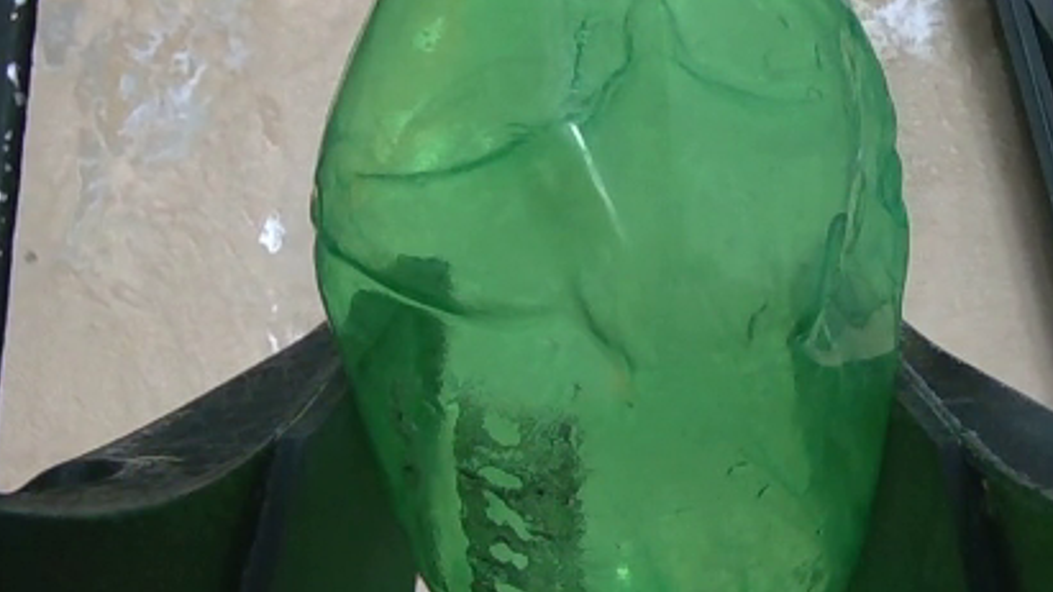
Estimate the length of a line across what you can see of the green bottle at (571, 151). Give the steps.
Physical size ≈ 5.2 cm
Opposite edges: (324, 151), (895, 151)
Apparent size = 895 - 324 = 571 px
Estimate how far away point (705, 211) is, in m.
0.081
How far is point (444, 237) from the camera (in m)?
0.083
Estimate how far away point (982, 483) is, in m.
0.074
